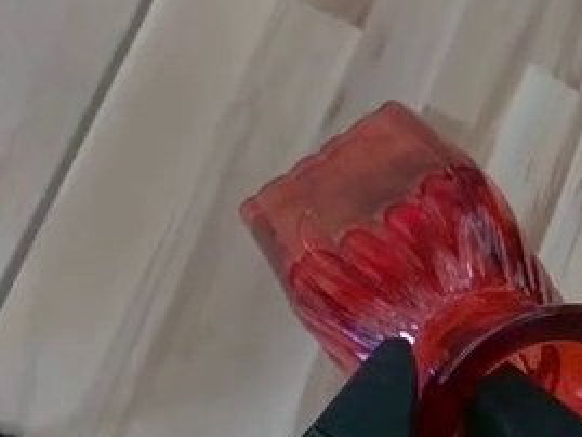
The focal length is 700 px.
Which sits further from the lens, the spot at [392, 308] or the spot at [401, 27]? The spot at [401, 27].
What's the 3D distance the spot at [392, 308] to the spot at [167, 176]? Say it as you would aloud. Twenty-three centimetres.
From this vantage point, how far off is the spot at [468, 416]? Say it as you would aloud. Eight centimetres.
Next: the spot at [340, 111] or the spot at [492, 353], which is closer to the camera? The spot at [492, 353].
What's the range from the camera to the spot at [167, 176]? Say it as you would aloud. Thirty-three centimetres.
